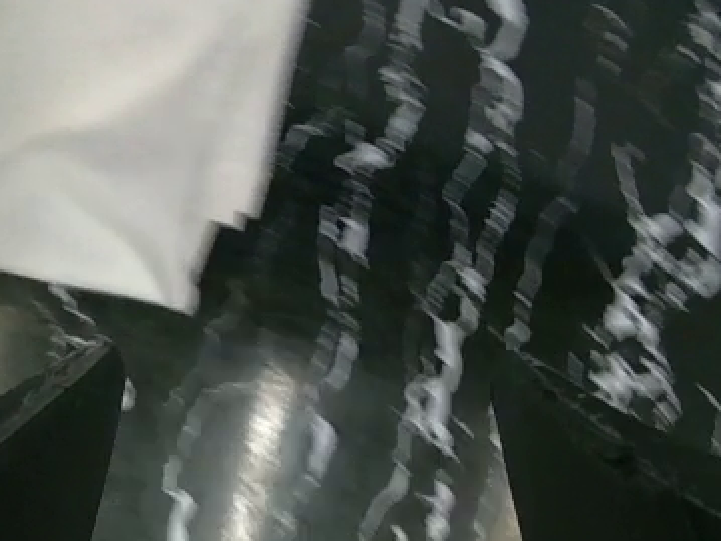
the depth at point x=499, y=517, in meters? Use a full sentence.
The camera sees point x=499, y=517 at a depth of 0.404 m.
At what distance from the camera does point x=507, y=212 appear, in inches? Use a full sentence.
The distance from the camera to point x=507, y=212 is 15.7 in.
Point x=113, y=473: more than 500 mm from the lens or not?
No
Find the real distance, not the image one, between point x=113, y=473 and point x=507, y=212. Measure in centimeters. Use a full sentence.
The vector from point x=113, y=473 to point x=507, y=212 has a length of 22.7 cm.
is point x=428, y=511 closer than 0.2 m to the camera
No
